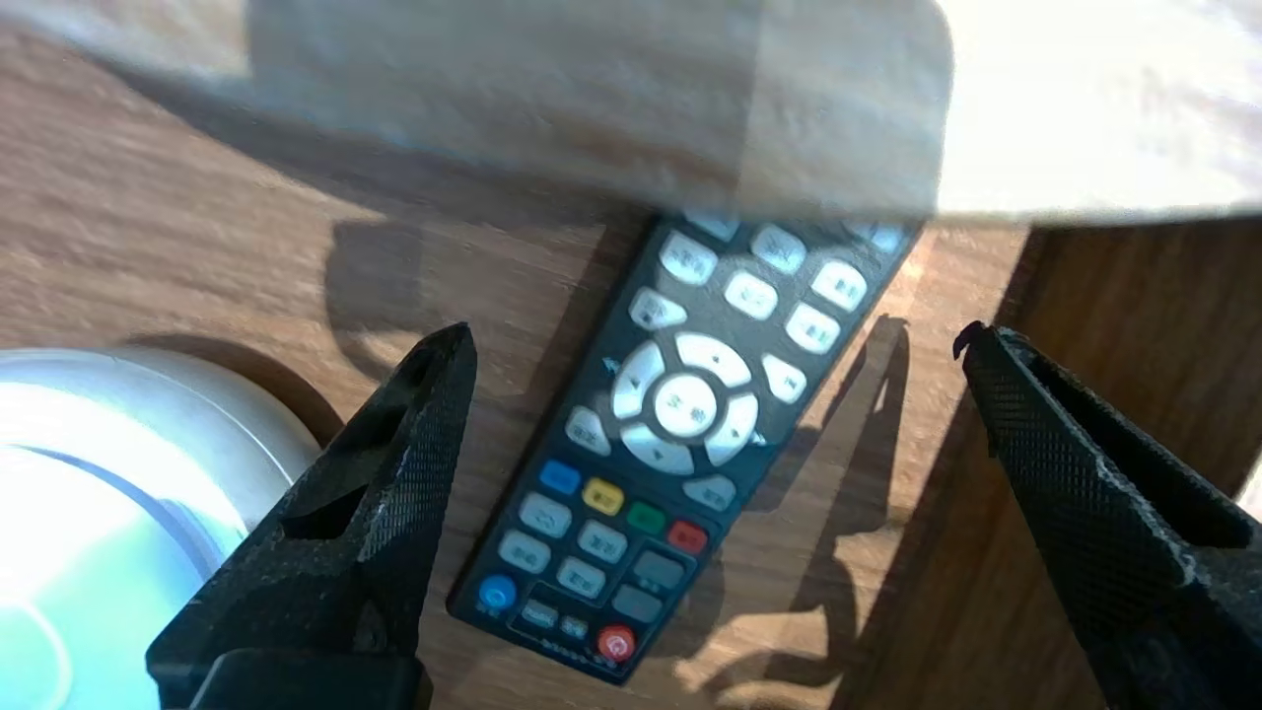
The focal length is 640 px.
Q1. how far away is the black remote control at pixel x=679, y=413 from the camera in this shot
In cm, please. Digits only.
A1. 13.1

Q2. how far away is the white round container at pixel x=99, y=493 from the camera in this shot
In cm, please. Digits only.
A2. 10.1

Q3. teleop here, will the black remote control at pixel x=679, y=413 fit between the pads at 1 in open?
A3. no

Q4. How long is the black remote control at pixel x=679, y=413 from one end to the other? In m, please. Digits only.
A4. 0.112

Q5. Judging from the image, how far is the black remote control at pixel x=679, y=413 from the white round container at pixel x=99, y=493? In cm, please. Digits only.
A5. 10.0

